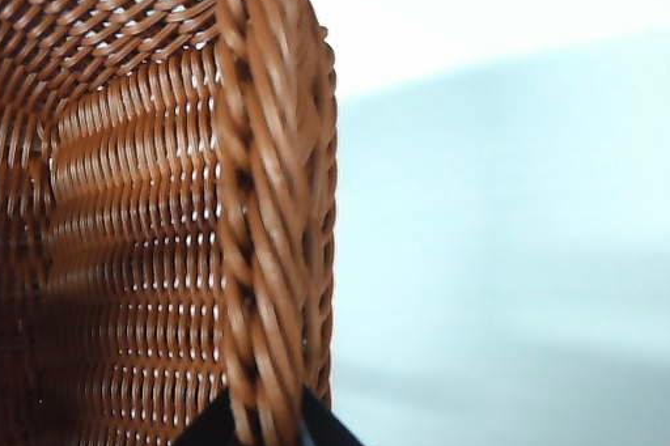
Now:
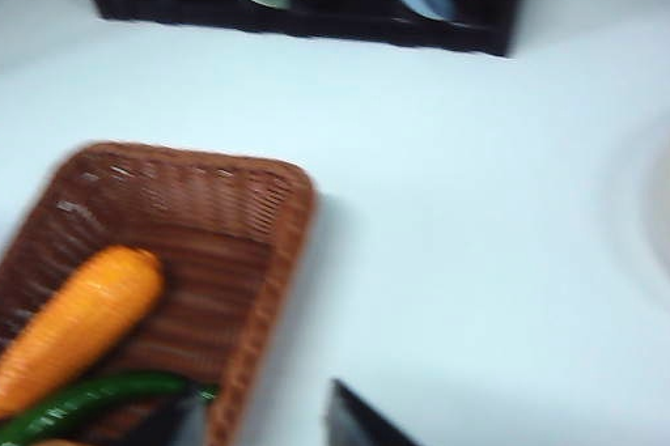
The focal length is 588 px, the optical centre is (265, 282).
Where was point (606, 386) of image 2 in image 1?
out of view
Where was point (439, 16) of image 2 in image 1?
out of view
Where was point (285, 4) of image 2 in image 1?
out of view
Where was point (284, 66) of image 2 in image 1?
out of view
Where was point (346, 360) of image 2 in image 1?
[622, 411]
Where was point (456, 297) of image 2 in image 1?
out of view
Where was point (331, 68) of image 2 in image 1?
out of view
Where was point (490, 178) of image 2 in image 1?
out of view
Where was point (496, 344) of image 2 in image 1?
out of view
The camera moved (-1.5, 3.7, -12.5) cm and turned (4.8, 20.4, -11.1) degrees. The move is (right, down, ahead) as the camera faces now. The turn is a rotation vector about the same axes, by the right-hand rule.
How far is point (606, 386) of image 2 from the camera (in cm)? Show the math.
Match in image 1: out of view, so can't triangulate
Depth ≈ 34.2 cm
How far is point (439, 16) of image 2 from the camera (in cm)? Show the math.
Match in image 1: out of view, so can't triangulate
Depth ≈ 47.4 cm
